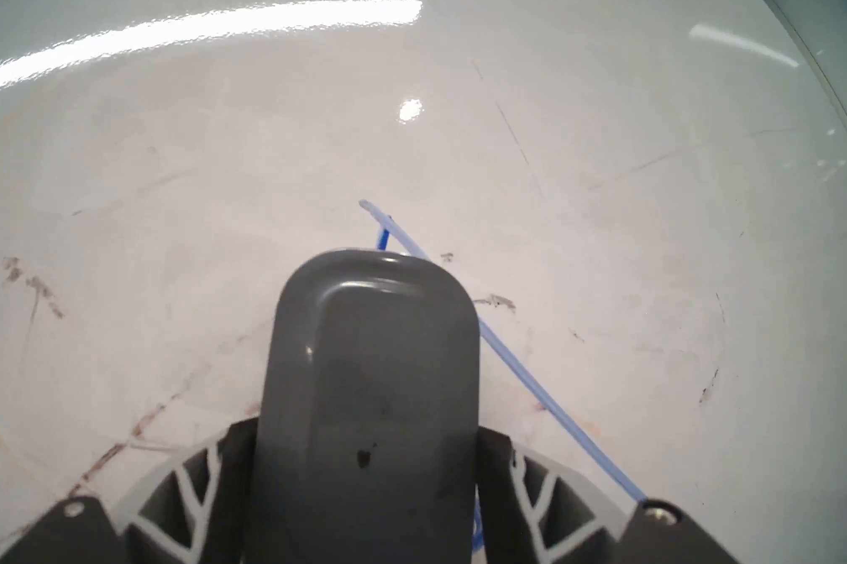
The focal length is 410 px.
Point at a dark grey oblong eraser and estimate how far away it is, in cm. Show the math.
Position in the image: (359, 517)
Edge pixels: (253, 477), (474, 494)
Size in pixels = sqrt((474 - 253)**2 + (494 - 477)**2) = 222 px
Physical size ~ 5.5 cm
Depth = focal length * physical size / size in pixels = 410 * 5.5 / 222 = 10.2 cm
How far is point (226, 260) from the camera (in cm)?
12.8
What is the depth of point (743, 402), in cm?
16.1
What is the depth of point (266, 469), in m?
0.095
